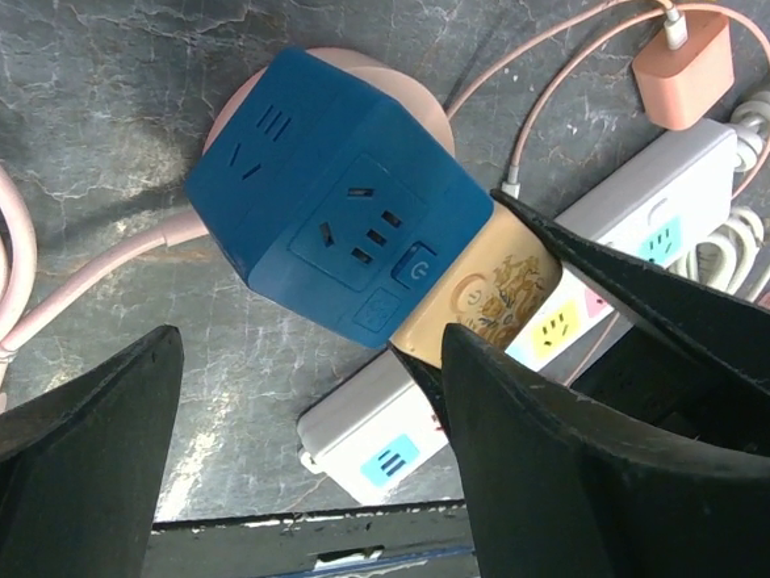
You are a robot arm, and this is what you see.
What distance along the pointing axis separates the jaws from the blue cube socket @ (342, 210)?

21 mm

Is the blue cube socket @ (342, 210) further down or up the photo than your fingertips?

Up

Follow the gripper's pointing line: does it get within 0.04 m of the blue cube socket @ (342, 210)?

Yes

